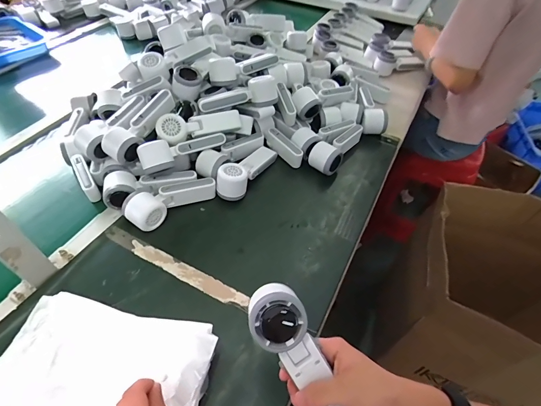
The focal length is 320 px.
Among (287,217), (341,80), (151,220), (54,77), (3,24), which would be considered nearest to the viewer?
(151,220)

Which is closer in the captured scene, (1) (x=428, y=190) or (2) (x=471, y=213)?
(2) (x=471, y=213)

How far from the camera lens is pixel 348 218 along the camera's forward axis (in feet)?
2.049

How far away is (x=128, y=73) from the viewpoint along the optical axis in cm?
69.5

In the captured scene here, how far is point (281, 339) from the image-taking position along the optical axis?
1.068ft

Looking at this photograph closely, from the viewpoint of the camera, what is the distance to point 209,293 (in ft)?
1.689

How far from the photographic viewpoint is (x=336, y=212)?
2.091 ft

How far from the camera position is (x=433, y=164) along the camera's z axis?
1.122 m

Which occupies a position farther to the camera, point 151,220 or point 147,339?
point 151,220

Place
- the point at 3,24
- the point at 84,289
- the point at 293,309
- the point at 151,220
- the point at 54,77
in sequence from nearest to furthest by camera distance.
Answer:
the point at 293,309 → the point at 84,289 → the point at 151,220 → the point at 3,24 → the point at 54,77

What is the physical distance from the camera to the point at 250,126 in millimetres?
699

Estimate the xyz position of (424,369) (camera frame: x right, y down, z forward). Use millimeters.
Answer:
(440, 475, 925)

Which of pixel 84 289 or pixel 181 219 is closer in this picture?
pixel 84 289

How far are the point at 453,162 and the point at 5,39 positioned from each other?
153.4 centimetres

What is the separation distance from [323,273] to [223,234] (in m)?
0.195

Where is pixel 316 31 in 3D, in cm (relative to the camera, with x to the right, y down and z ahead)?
(14.7, -55.2, 104.1)

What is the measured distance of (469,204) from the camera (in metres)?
0.939

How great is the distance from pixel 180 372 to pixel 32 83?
167.5cm

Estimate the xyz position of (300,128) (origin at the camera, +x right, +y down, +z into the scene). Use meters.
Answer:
(0.067, -0.169, 0.729)

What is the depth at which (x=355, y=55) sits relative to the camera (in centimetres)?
106.1

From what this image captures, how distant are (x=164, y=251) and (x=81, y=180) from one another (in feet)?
0.757

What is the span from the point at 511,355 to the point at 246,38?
0.975 meters

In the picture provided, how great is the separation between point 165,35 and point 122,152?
0.319 metres
